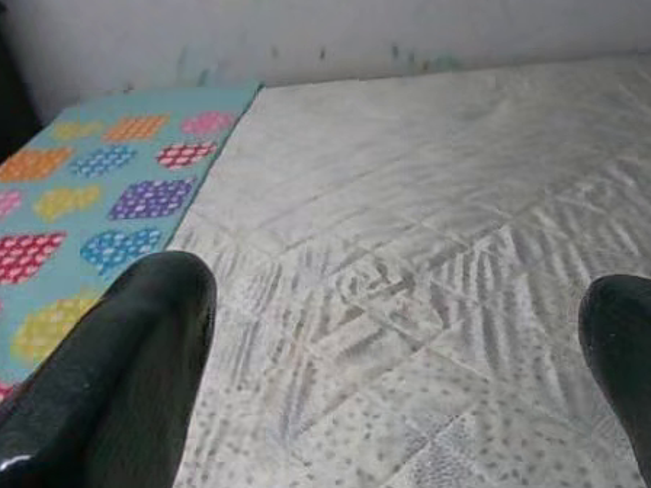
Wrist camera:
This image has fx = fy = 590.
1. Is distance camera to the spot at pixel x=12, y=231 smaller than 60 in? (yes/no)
Yes.
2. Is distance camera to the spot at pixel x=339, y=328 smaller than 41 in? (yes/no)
Yes.
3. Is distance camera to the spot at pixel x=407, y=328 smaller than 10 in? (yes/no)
No.
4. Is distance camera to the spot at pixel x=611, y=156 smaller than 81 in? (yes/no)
Yes.
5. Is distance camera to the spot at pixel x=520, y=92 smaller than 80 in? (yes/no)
Yes.
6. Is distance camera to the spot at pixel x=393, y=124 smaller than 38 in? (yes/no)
No.
